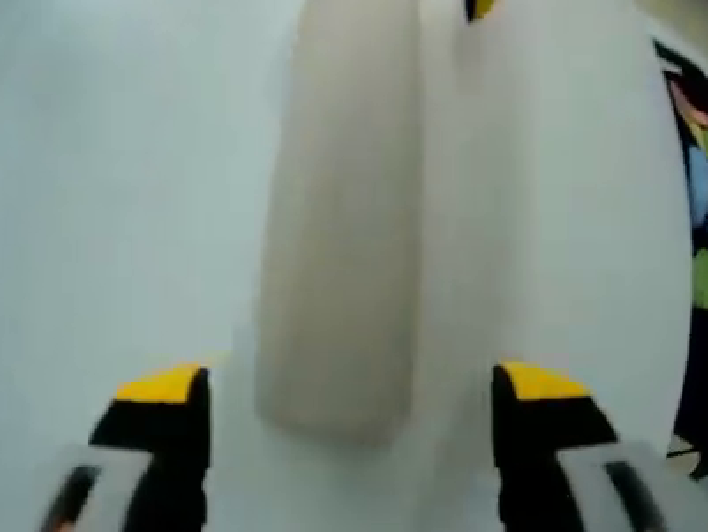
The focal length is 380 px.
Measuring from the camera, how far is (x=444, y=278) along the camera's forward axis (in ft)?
0.504

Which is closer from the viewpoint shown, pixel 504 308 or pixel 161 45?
pixel 504 308

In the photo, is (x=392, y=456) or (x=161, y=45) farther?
(x=161, y=45)

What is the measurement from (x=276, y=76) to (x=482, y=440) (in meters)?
0.201

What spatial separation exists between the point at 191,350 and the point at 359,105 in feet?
0.442

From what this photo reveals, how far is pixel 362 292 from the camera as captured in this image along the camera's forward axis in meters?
0.150

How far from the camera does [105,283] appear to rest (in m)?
0.155

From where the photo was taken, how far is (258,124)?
0.536 ft

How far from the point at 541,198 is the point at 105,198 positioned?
221mm

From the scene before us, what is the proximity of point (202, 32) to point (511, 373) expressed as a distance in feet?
0.750

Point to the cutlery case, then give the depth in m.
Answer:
(343, 195), 0.153 m

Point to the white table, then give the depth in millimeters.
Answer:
[94, 230], 158 millimeters

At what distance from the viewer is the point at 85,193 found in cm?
16.1

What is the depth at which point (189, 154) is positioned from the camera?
0.162 m

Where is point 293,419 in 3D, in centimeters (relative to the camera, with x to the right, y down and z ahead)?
(-2.5, 6.6, 14.7)

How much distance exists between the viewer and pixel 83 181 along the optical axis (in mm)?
162

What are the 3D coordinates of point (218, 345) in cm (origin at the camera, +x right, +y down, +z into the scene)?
(-5.9, 3.6, 15.2)

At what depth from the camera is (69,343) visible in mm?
152
